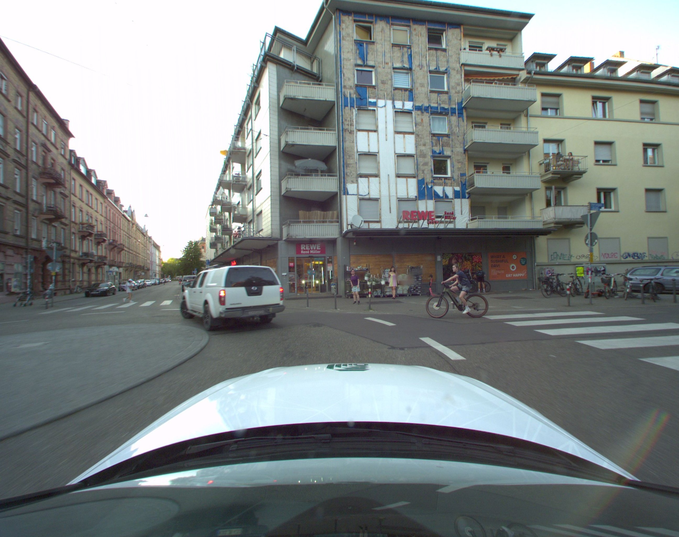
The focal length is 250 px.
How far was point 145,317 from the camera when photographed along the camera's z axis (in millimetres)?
9913

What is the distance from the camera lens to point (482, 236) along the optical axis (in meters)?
16.1

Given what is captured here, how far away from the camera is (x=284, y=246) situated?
15501mm

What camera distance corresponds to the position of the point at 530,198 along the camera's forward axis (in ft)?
55.0

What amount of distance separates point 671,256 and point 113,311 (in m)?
35.3

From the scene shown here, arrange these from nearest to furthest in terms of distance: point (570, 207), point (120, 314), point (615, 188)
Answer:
1. point (120, 314)
2. point (570, 207)
3. point (615, 188)

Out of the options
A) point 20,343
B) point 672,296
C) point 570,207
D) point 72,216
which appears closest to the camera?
point 20,343

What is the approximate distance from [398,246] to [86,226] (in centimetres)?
4293

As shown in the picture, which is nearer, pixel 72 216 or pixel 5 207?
pixel 5 207

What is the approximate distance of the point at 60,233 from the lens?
28.1m

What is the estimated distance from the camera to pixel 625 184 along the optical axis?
17784mm

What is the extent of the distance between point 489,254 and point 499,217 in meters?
3.68

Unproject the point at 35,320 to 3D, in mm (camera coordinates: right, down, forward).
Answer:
(-12639, 2143, 10411)

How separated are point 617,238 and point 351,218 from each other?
61.2ft

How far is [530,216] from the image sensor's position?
16.7 meters

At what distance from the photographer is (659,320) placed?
685cm

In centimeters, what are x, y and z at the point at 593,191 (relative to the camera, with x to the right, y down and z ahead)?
(1711, -511, 1740)

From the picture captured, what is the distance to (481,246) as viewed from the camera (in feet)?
52.7

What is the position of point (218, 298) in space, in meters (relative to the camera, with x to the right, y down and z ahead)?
(-3.16, 0.78, 6.38)

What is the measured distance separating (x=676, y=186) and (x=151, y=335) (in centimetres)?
3210

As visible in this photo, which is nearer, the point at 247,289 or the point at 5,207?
the point at 247,289

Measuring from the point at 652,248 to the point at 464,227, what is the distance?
562 inches

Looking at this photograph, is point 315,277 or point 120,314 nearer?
point 120,314
